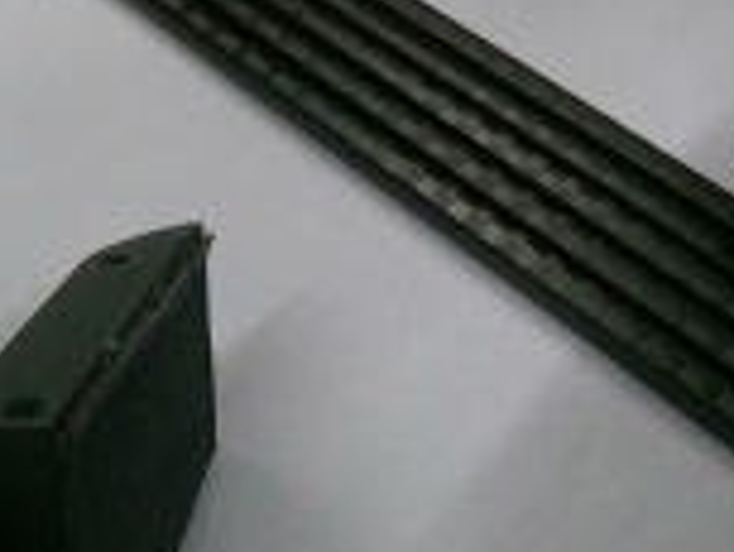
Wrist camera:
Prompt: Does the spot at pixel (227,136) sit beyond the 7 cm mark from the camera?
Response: Yep

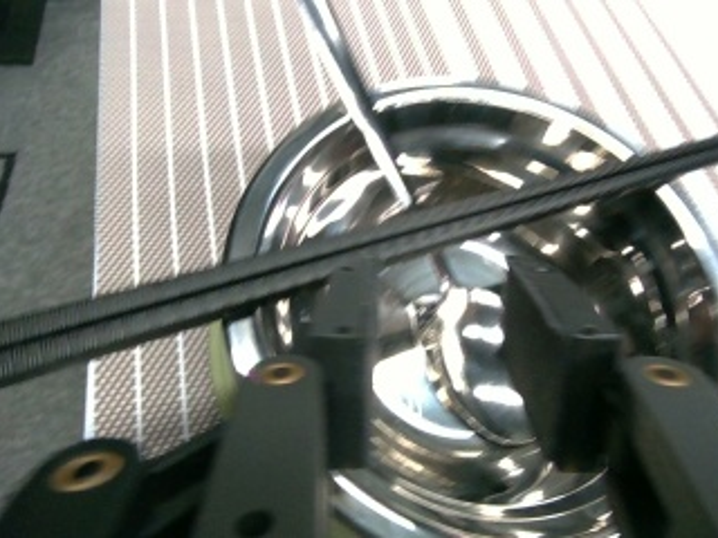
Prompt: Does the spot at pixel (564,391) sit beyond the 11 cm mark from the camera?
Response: Nope

